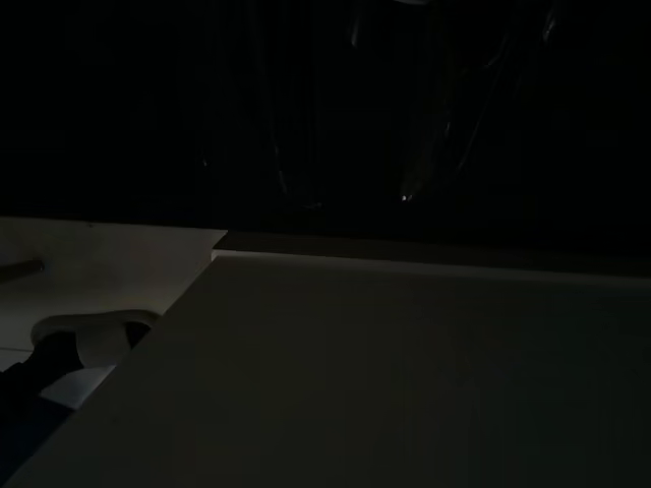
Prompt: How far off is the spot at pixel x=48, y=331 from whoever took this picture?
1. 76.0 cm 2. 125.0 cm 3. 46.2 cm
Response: 1.

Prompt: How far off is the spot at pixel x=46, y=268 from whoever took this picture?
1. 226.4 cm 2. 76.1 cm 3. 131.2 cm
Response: 2.

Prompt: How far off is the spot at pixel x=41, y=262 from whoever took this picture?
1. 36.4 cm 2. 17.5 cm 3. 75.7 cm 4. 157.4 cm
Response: 3.

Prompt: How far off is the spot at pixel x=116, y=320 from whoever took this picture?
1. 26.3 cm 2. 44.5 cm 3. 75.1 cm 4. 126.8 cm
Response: 3.

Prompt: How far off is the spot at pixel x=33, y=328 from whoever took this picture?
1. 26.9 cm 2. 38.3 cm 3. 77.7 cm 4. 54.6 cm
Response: 3.

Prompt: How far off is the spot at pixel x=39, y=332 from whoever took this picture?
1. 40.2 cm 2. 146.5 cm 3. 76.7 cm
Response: 3.

